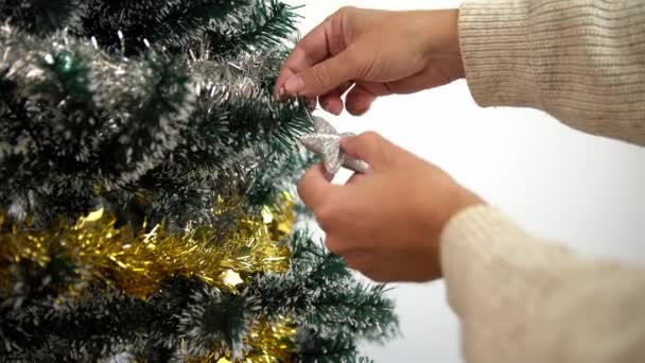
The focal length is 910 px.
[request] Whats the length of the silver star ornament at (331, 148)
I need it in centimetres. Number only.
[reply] 5.7
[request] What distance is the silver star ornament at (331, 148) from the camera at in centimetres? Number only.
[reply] 69.1
